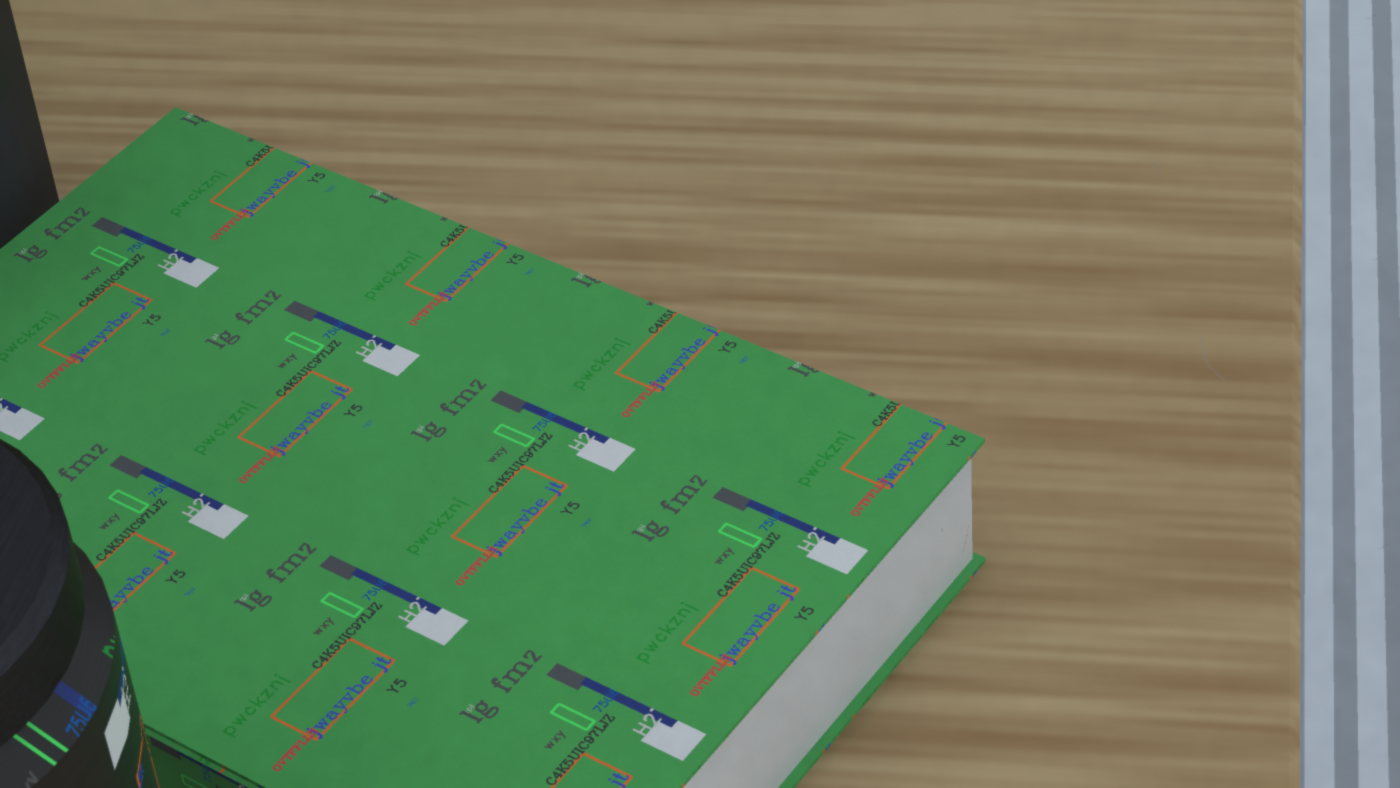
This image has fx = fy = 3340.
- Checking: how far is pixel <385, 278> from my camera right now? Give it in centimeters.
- Pixel <385, 278> sits about 64.7 centimeters away.
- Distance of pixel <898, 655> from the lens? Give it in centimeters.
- Roughly 60.7 centimeters.
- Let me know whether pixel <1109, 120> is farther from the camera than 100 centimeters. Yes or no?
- no
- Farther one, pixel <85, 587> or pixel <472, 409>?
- The more distant is pixel <472, 409>.
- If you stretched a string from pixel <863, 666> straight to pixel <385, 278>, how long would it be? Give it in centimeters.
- About 12.5 centimeters apart.
